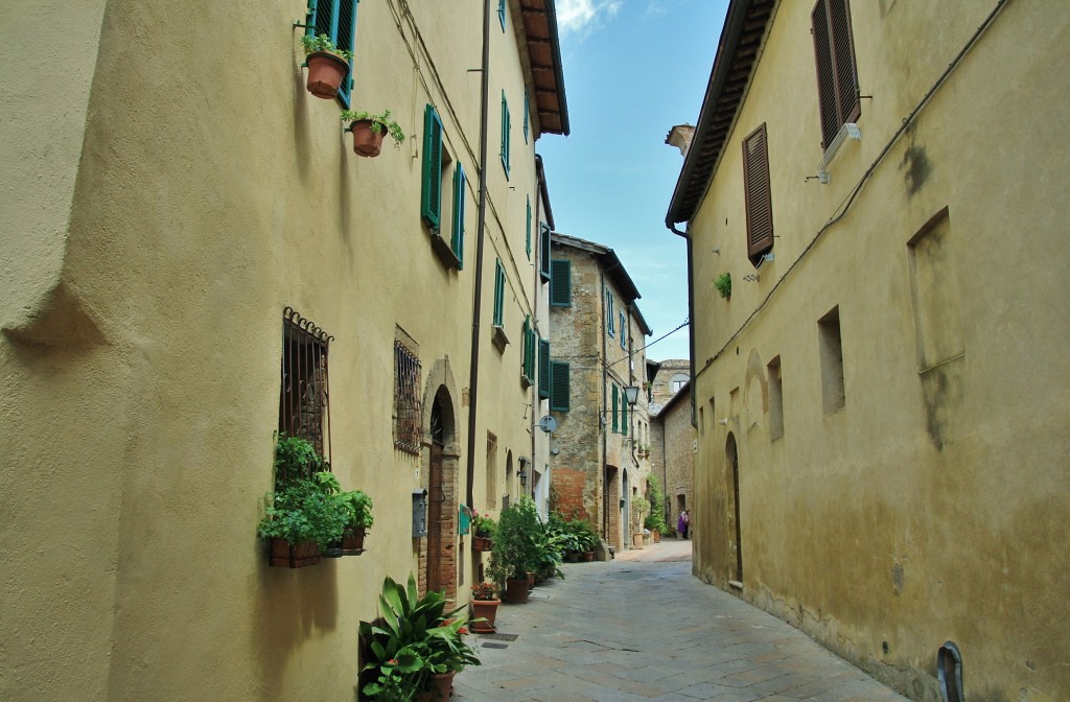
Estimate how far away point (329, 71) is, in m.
3.947
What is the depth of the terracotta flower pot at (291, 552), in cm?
359.0
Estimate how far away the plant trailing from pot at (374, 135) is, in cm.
464.1
